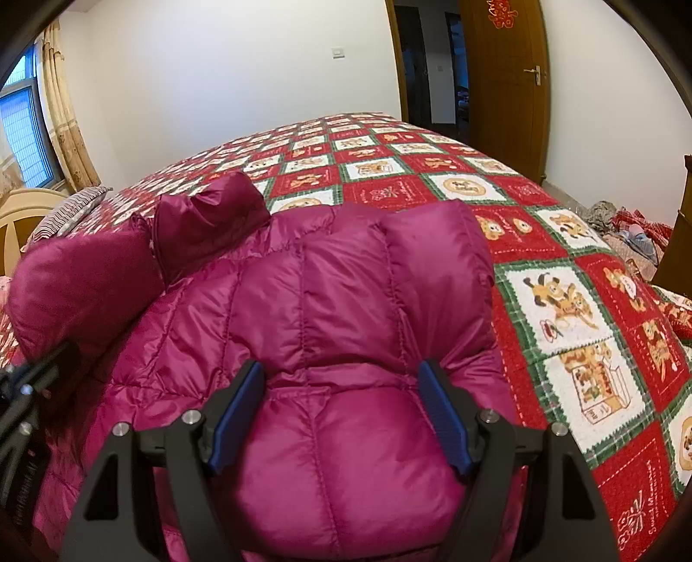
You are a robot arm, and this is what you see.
Roughly how far is the jacket seen at column 346, row 311 from the point at column 275, row 145 in the actual scene (cm)? No need to be exact. Reply in plain English. -> Roughly 66 cm.
At what distance from the camera does the point at column 193, row 443 appear (cm)? No need to be exact. Reply in plain English. -> 6 cm or so.
Camera distance of the jacket seen at column 346, row 311 (cm)? No need to be exact. Reply in plain English. -> Looks like 11 cm.
Checking: how far is the point at column 264, row 454 from the point at column 348, row 146 (cm)? No need to be exact. Reply in plain English. -> Straight line: 51 cm.
How much larger is the depth of the point at column 444, row 221 than that of the point at column 264, row 454 (cm)? No need to be exact. Reply in plain English. -> by 4 cm
Estimate the distance from the camera to the point at column 279, row 71. [cm] No need to be exact. Reply in plain English. -> 129 cm, roughly.
